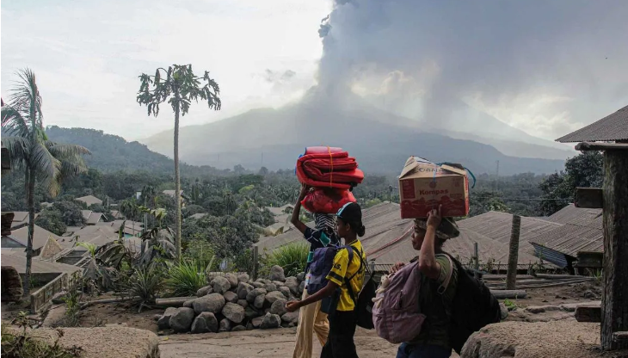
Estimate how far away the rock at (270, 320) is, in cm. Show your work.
Endpoints: (260, 323), (281, 323)
Physical span ≈ 31.8 cm
Span in the image = 281 - 260 = 21 px
Focal length ≈ 480 px
Distance = focal length × physical span / span in the image = 480 × 31.8 / 21 = 726.9 cm
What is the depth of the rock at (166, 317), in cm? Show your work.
Endpoints: (171, 307), (161, 330)
Physical span ≈ 39.0 cm
Span in the image = √((171 - 161)² + (330 - 307)²) = 25 px
Distance = focal length × physical span / span in the image = 480 × 39.0 / 25 = 748.8 cm
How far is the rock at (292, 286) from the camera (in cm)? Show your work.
Endpoints: (293, 276), (293, 294)
Physical span ≈ 31.3 cm
Span in the image = 294 - 276 = 18 px
Distance = focal length × physical span / span in the image = 480 × 31.3 / 18 = 834.7 cm
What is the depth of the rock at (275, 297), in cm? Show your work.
Endpoints: (265, 300), (283, 294)
Physical span ≈ 29.2 cm
Span in the image = √((283 - 265)² + (300 - 294)²) = 19 px
Distance = focal length × physical span / span in the image = 480 × 29.2 / 19 = 737.7 cm
